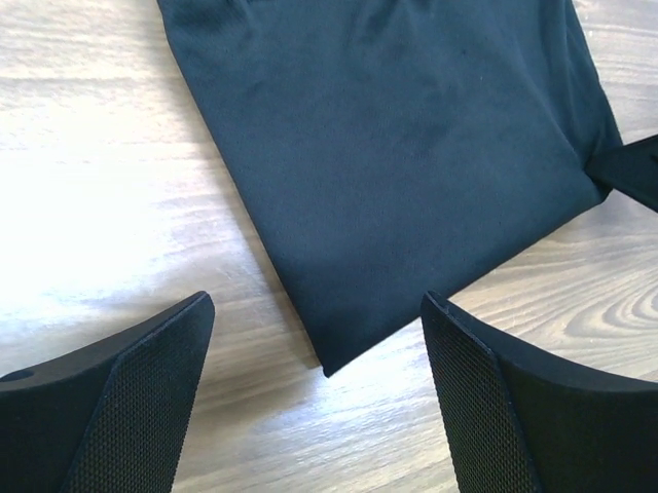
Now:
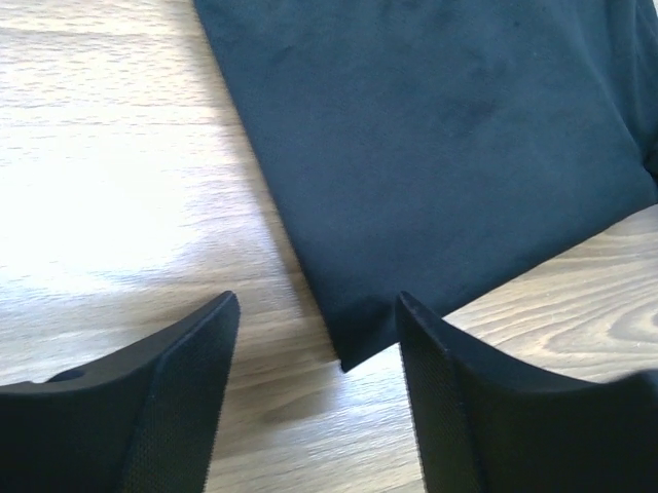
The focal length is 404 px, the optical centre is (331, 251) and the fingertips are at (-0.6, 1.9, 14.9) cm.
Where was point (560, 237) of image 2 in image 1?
[514, 241]
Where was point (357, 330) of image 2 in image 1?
[337, 338]
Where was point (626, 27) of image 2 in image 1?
[560, 49]
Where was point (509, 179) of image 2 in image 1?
[466, 191]
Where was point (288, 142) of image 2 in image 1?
[265, 171]
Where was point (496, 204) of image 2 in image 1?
[456, 218]
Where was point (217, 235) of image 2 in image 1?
[203, 261]
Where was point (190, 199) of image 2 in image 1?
[176, 229]
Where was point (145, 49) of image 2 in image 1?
[129, 92]
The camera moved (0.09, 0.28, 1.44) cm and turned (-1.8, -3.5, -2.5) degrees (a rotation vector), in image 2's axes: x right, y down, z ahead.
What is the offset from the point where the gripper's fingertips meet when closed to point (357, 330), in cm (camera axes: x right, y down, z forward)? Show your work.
Same point in image 1: (337, 338)
Lens distortion: small
With the camera's turn undone = (337, 338) rotated by (1.8, 3.5, 2.5) degrees = (358, 326)
Disparity in y = 326 - 330 = -4 px, too small to triangulate
Depth by eye ≈ 16.6 cm
Right of the camera = (x - centre x) · depth / focal length = (357 - 331) · 16.6 / 404 = 1.1 cm
Down from the camera = (y - centre y) · depth / focal length = (330 - 251) · 16.6 / 404 = 3.2 cm
Offset = (right, down, depth) - fingertips = (1.1, 3.2, 16.6) - (-0.6, 1.9, 14.9) = (1.7, 1.3, 1.7) cm
Between the fingers? no
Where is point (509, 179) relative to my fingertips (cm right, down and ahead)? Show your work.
Same point in image 1: (466, 191)
Lens distortion: small
With the camera's turn undone = (466, 191) rotated by (1.8, 3.5, 2.5) degrees = (498, 183)
Disparity in x = 498 - 509 = -11 px
Pixels from centre = 498 - 331 = 167 px
Depth = (focal length · move right - pixels from centre · move ahead) / disparity = (404 · 0.09 - 167 · 1.44) / (-11) = (36.36 - 240.48) / (-11) = -204.12 / (-11) = 18.6 cm
Right of the camera = (x - centre x) · depth / focal length = (509 - 331) · 18.6 / 404 = 8.2 cm
Down from the camera = (y - centre y) · depth / focal length = (179 - 251) · 18.6 / 404 = -3.3 cm
Offset = (right, down, depth) - fingertips = (8.2, -3.3, 18.6) - (-0.6, 1.9, 14.9) = (8.8, -5.2, 3.7) cm
Between the fingers? no
